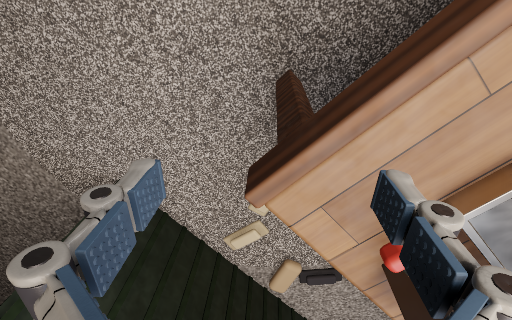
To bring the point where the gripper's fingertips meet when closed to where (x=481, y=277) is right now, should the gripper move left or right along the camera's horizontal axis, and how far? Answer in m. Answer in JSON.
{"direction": "right", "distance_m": 0.058}

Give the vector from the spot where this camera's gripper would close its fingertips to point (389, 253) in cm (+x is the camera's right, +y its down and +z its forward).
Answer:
(13.2, 8.6, 14.5)

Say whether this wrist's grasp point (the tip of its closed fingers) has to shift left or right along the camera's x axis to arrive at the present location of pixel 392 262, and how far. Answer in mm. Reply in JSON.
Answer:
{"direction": "right", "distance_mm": 133}

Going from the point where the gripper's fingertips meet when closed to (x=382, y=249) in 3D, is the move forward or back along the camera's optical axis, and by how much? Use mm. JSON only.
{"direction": "forward", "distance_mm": 154}

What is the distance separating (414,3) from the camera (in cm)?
84.6

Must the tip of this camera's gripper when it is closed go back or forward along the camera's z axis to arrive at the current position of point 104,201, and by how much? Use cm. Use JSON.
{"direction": "back", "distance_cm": 3.6}

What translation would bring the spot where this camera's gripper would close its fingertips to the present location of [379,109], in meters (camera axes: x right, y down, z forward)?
(0.130, -0.067, 0.162)

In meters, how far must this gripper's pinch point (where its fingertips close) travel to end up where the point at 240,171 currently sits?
1.030

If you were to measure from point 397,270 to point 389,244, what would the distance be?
0.026 meters

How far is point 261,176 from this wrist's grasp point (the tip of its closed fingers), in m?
0.234

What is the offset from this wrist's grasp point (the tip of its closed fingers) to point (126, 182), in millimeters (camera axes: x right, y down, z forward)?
(-60, -2, -24)

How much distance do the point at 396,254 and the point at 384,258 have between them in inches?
0.52

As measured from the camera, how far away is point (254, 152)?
3.673ft

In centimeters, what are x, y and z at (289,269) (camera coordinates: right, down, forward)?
(16.4, 53.7, 134.5)

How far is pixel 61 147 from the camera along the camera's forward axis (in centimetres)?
116.0

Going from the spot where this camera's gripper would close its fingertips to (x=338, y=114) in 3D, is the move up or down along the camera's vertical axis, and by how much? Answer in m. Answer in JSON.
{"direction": "up", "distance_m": 0.066}

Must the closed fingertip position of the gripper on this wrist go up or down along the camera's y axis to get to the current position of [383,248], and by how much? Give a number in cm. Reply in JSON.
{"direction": "down", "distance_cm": 8.3}

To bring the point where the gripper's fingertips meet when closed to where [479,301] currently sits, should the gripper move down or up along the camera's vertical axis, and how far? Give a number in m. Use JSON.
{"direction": "down", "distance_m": 0.026}

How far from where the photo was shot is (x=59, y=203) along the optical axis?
1.307 meters

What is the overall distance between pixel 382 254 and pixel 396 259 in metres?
0.016
